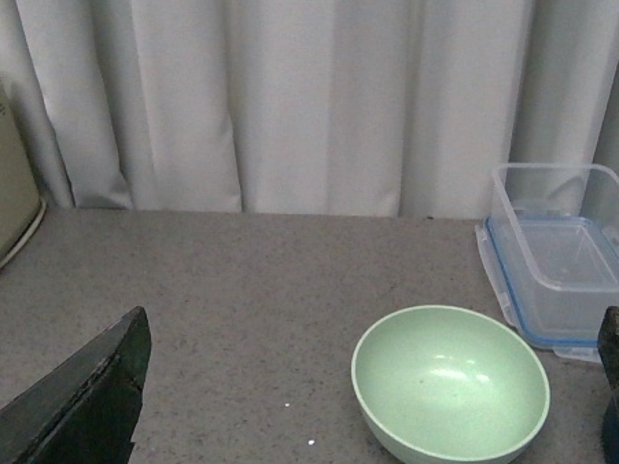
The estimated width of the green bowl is 13.4 cm.
